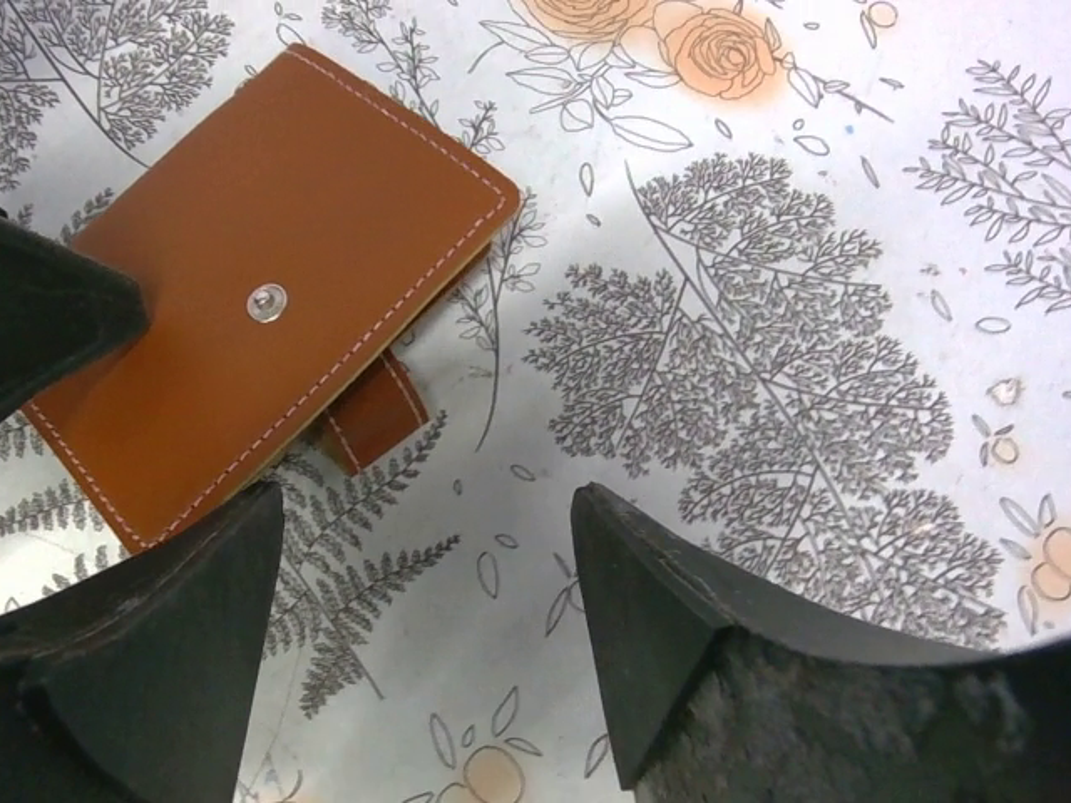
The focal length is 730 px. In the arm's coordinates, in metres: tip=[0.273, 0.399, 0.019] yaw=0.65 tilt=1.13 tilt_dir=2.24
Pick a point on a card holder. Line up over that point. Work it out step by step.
Card holder: at (317, 209)
Going straight down, the gripper lands at: (429, 506)
Gap right in the image ≈ -0.022 m
Gap up in the image ≈ 0.060 m
Image right, in the arm's axes = (cos(yaw), sin(yaw)) = (cos(0.65), sin(0.65)) = (0.796, 0.605)
Image up, in the arm's axes = (-sin(yaw), cos(yaw)) = (-0.605, 0.796)
Move = gap right * image right + gap up * image up = -0.022 * (0.796, 0.605) + 0.060 * (-0.605, 0.796) = (-0.054, 0.034) m
Goal = tip + move = (0.273, 0.399) + (-0.054, 0.034) = (0.219, 0.433) m
Length of the move = sqrt((-0.054)^2 + 0.034^2) = 0.064 m
Lined up to begin with (within 0.02 m)? 0.064 >= 0.02, so no
